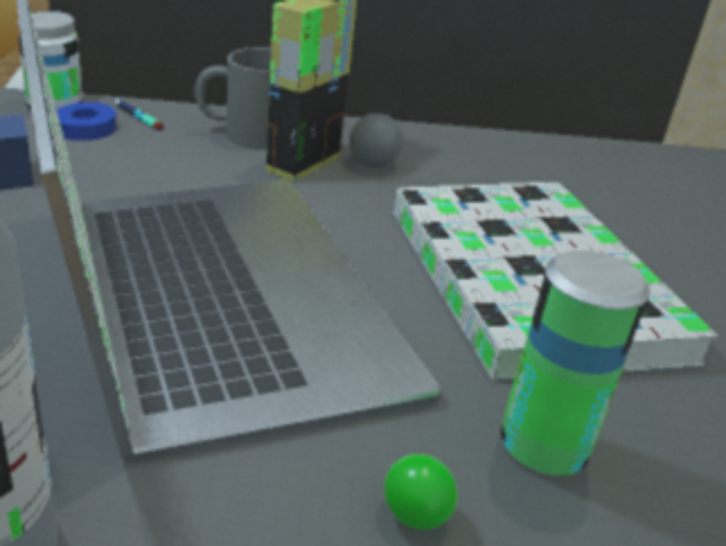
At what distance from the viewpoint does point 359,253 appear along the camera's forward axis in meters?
0.68

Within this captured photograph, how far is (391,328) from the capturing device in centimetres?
58.0

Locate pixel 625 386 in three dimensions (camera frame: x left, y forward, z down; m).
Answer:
(-0.179, 0.578, 0.078)

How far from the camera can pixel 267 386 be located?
1.669ft

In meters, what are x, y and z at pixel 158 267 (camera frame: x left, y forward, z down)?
(0.166, 0.607, -0.004)

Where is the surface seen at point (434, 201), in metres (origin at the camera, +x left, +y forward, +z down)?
(-0.063, 0.719, -0.066)

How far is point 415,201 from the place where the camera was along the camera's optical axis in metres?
0.72

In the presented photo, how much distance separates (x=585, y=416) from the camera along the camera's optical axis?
467 mm

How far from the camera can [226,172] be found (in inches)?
30.98

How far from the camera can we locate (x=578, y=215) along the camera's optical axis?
28.56 inches

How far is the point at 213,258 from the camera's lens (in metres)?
0.63

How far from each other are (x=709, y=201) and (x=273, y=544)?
612mm

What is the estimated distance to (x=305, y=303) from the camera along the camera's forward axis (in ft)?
1.94
